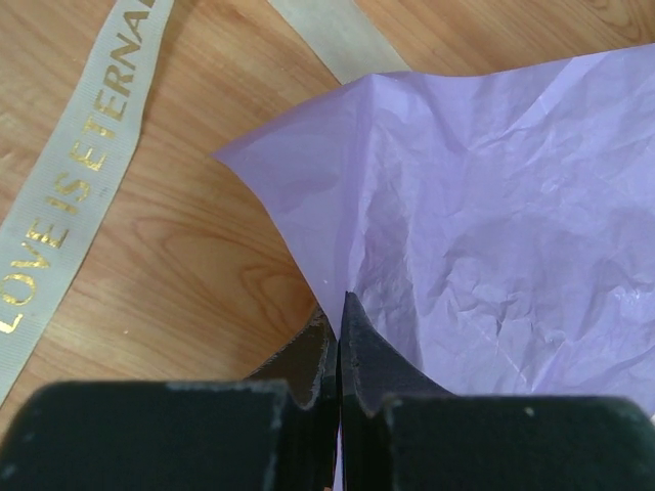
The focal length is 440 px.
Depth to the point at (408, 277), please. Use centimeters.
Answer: 16.9 centimetres
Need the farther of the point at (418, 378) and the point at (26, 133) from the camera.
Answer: the point at (26, 133)
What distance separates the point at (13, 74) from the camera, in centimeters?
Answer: 14.4 centimetres
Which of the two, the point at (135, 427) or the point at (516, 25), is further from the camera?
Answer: the point at (516, 25)
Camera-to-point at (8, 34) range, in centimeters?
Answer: 14.2 centimetres
